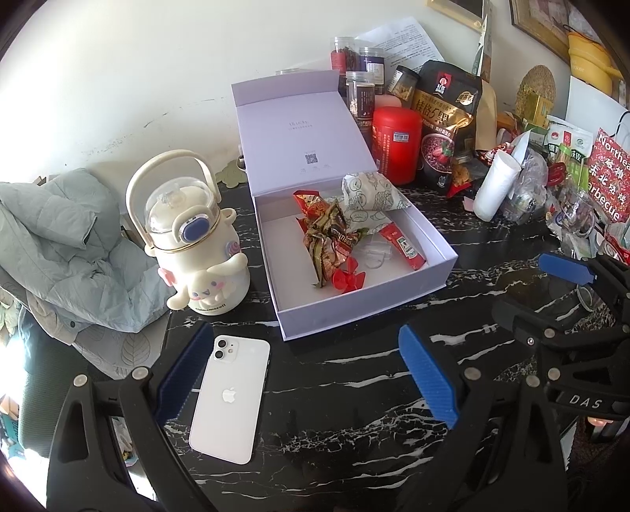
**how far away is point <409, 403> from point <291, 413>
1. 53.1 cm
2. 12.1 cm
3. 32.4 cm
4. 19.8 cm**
2.

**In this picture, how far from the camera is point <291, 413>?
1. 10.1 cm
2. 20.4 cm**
2.

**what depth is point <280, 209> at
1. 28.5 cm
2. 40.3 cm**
2.

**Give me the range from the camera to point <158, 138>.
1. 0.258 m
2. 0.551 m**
2.

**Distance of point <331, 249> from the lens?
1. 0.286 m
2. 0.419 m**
1.

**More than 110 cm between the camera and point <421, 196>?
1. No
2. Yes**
1.

